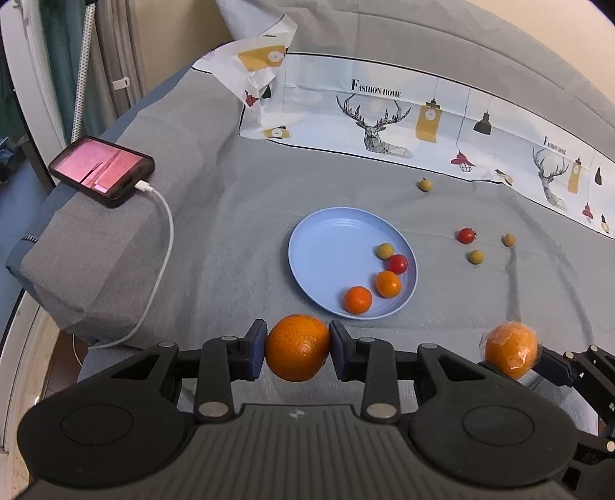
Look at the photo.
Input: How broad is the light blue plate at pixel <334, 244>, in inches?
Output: ~7.7 inches.
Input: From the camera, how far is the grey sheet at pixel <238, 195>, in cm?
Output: ~48.6 centimeters.
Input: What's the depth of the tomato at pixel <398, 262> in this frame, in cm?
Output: ~40.7 centimeters.
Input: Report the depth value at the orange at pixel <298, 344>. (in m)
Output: ~0.121 meters.
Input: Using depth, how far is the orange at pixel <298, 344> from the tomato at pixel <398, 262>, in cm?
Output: ~32.3 centimeters.
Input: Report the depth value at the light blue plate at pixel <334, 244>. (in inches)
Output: ~17.3 inches.
